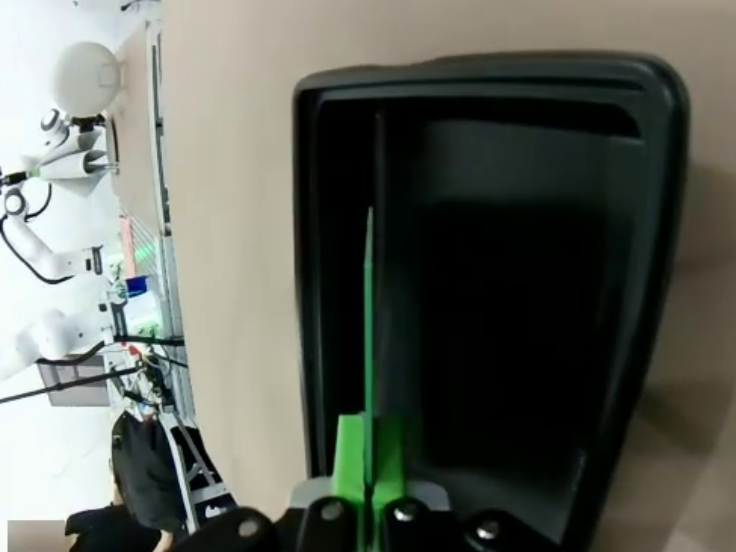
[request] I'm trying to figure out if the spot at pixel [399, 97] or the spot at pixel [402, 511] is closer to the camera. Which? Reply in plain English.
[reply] The spot at pixel [402, 511], by the look of it.
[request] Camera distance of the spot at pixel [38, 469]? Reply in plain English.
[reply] 247.3 centimeters from the camera.
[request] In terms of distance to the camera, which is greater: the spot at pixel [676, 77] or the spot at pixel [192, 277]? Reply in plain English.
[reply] It's the spot at pixel [192, 277].
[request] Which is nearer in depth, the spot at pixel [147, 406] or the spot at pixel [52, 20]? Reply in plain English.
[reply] Looks like the spot at pixel [147, 406].
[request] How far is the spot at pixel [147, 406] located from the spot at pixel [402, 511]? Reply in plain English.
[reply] My estimate is 187.6 centimeters.
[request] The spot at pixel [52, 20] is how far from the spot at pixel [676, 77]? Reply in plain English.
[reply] approx 315.0 centimeters
